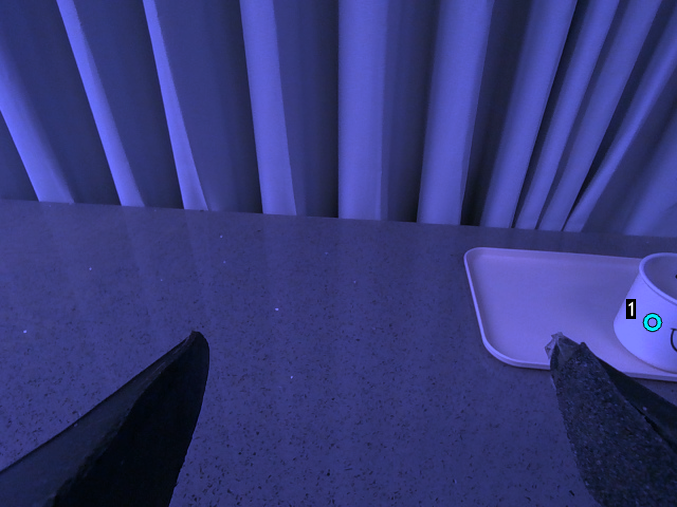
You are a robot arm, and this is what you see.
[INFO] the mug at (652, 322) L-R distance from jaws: right by 11 inches
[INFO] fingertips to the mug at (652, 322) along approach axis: 9 inches
